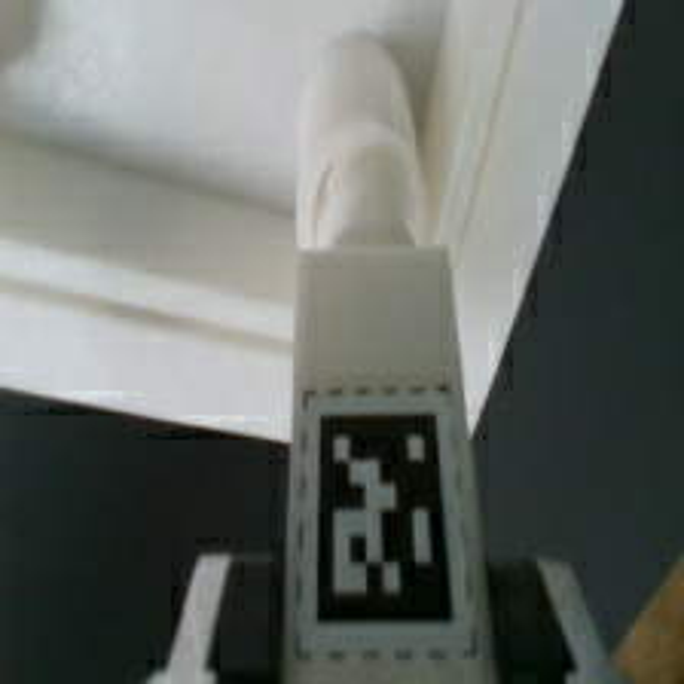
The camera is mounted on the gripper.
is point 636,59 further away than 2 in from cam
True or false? true
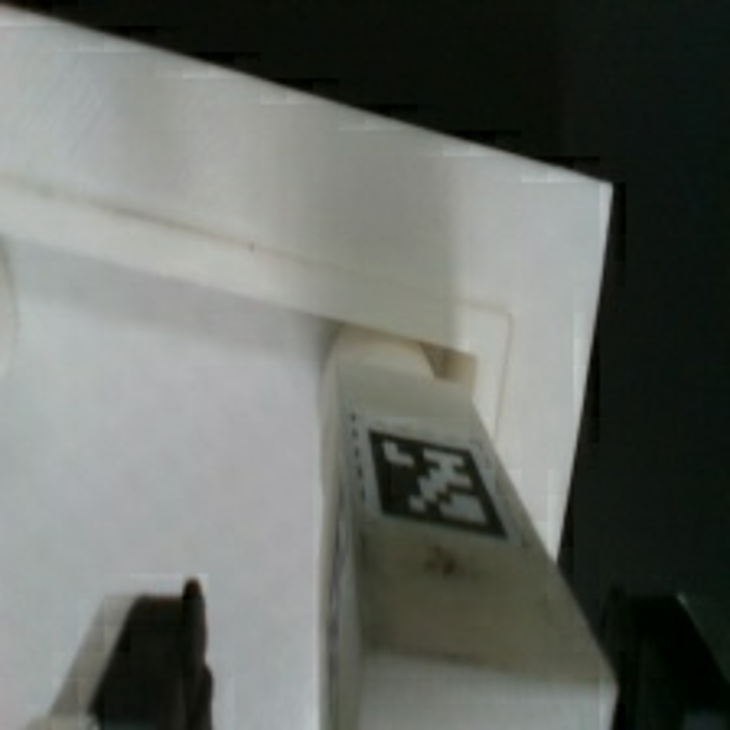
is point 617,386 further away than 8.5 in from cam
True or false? false
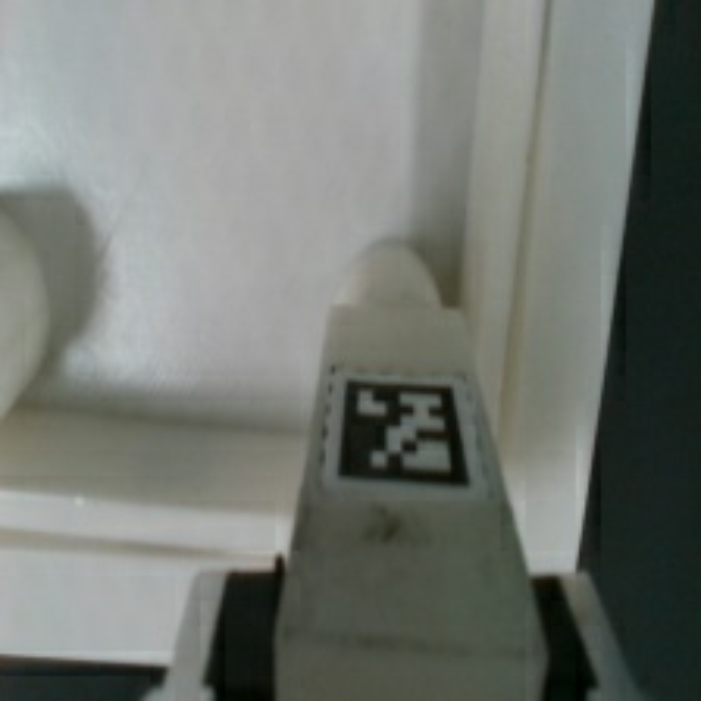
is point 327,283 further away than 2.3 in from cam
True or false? true
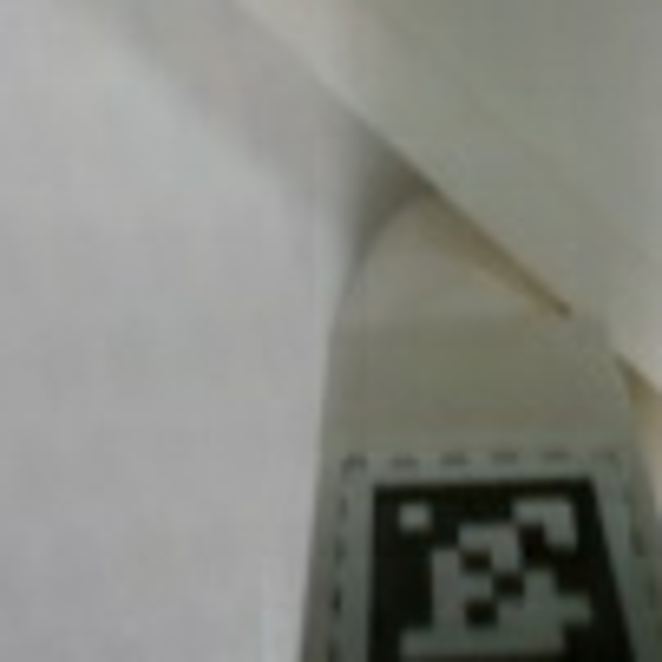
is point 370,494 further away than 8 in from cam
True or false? false
